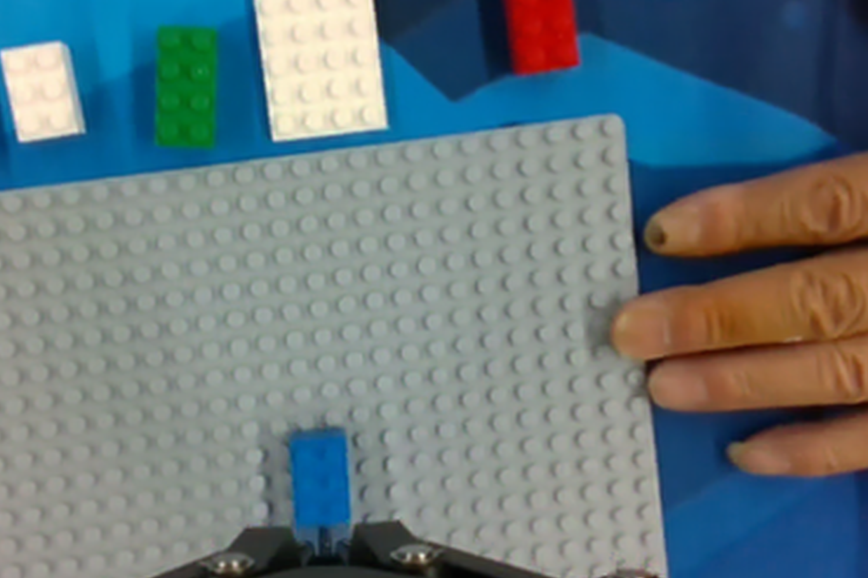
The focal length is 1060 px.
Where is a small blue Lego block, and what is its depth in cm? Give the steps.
Pixel: (316, 447)
Edge pixels: (318, 432), (324, 528)
Apparent size = √((324 - 318)² + (528 - 432)²) = 96 px
True size ≈ 2.7 cm
Distance from the camera = focal length · true size / apparent size = 1060 · 2.7 / 96 = 29.8 cm
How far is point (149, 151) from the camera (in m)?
0.296
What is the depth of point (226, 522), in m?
0.306
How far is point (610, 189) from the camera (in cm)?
29.9
